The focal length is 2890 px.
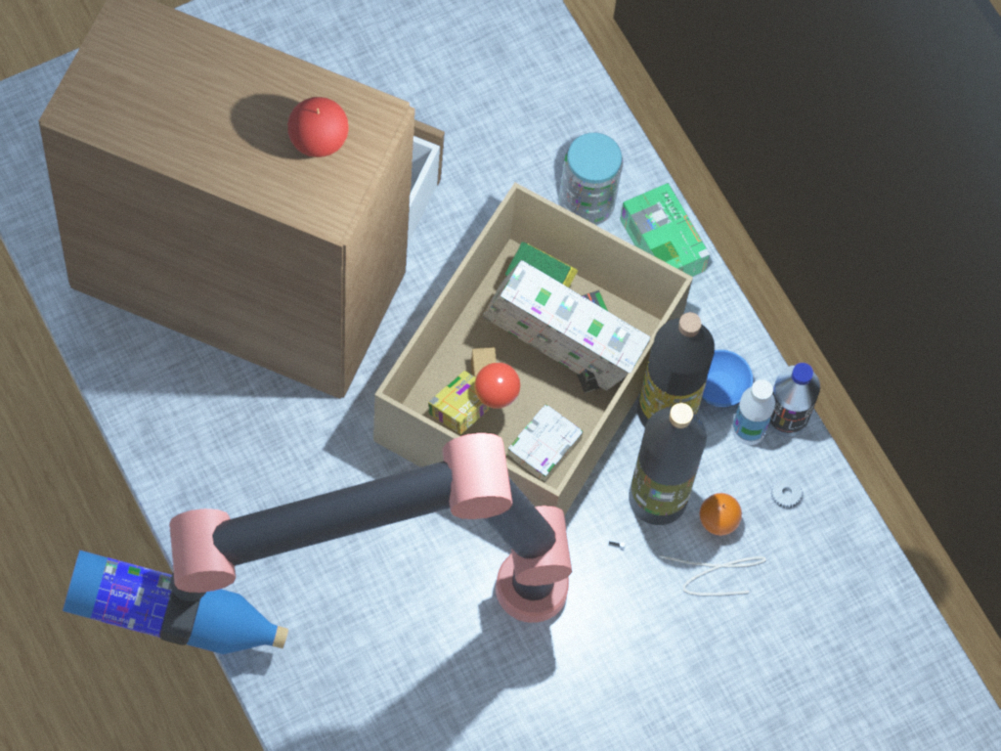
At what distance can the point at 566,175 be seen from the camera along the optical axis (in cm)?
431.8

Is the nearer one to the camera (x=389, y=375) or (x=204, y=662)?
(x=389, y=375)

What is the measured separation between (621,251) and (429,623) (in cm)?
61.3

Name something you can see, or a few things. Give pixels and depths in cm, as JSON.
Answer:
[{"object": "bottle", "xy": [794, 399], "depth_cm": 418.3}]

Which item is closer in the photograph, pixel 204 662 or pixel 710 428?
pixel 710 428

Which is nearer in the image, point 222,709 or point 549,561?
point 549,561

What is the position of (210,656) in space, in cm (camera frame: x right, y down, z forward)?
(-48.3, 46.9, 481.3)

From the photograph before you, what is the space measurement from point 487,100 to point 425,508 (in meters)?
0.98

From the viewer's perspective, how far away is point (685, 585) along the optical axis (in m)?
4.18

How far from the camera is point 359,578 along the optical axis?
4164mm

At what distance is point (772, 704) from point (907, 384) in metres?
0.86

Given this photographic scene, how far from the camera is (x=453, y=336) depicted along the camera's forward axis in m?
4.33

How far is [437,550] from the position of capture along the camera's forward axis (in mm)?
4189

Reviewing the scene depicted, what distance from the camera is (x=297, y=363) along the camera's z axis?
422.5 cm

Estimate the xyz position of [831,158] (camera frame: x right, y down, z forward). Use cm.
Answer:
(53.7, -35.1, 468.0)

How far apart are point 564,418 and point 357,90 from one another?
0.63 m

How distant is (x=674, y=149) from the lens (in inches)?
206.88

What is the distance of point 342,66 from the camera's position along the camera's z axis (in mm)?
4508
